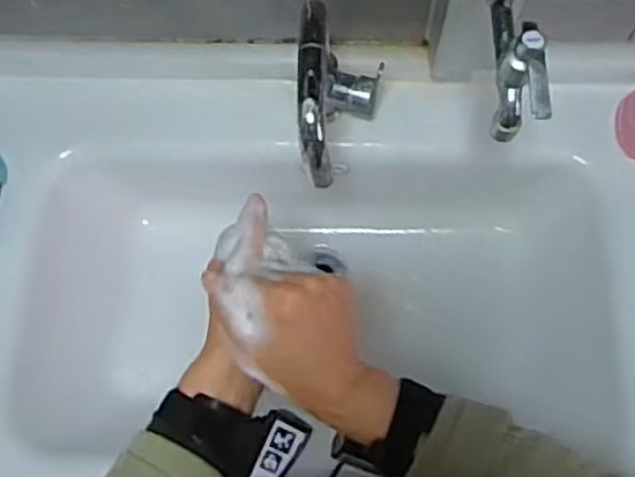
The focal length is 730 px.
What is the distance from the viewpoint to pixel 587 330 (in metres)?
0.790

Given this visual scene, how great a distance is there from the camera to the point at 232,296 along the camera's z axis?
0.499 meters

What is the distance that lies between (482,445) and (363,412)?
7.8cm

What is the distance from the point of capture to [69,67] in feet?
2.660

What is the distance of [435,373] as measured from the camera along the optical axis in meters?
0.873

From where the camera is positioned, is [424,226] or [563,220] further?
[424,226]

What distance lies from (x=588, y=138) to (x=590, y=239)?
11.0 cm

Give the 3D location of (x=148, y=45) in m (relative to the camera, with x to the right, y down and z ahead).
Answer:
(-0.192, -0.219, 0.812)

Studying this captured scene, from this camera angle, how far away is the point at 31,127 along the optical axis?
0.817 meters

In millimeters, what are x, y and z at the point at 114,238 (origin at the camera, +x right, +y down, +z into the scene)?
(-237, -1, 859)

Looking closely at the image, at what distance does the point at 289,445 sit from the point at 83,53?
20.40 inches

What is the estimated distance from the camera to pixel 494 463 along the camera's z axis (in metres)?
0.476

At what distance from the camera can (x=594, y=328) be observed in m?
0.785

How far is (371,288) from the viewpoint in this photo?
90.0 cm

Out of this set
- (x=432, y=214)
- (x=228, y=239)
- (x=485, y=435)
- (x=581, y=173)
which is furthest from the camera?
(x=432, y=214)

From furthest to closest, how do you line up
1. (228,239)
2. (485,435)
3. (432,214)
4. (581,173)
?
(432,214), (581,173), (228,239), (485,435)

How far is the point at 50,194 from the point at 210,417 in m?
0.415

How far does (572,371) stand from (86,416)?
536 mm

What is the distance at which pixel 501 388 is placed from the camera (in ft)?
2.754

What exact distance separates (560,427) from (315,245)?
34.2 cm

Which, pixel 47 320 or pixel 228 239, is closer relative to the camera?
pixel 228 239

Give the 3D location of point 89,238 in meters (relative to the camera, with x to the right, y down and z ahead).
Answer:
(-0.262, -0.001, 0.843)

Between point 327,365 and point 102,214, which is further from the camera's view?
point 102,214
